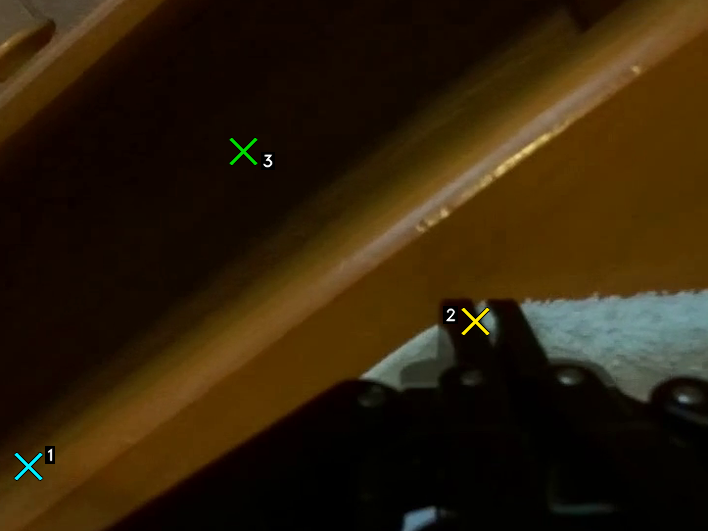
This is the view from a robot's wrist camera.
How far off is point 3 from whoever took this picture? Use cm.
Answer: 42.6
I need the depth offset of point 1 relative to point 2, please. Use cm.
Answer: 6.5
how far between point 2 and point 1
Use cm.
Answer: 14.9
